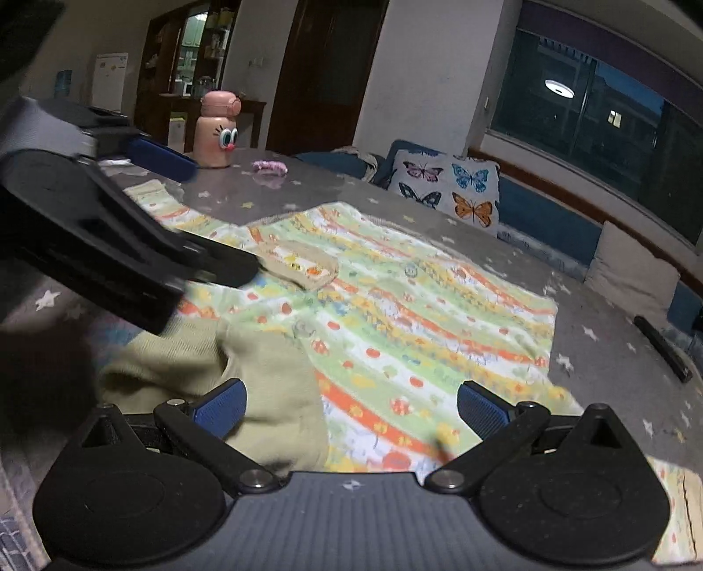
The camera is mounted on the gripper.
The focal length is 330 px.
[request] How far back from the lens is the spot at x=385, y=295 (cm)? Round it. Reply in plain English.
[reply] Estimated at 29 centimeters.
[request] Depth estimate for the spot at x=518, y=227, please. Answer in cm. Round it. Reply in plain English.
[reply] Somewhere near 167 centimeters.
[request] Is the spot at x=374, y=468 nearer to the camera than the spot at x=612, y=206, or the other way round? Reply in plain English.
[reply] The closer one is the spot at x=374, y=468.
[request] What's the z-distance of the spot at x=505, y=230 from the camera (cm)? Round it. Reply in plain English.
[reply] I'd estimate 169 centimeters.
